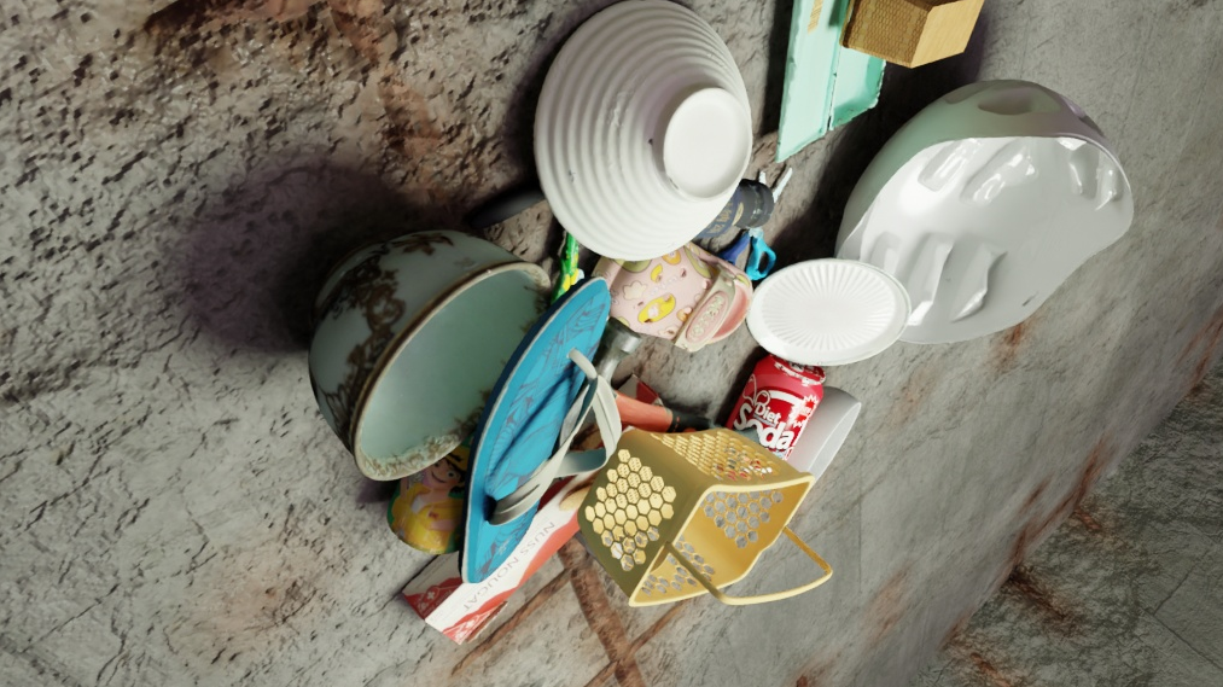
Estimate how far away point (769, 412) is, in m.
1.114
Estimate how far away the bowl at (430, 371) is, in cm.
67.4
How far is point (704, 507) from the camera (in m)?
0.853
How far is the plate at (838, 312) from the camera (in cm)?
106.6
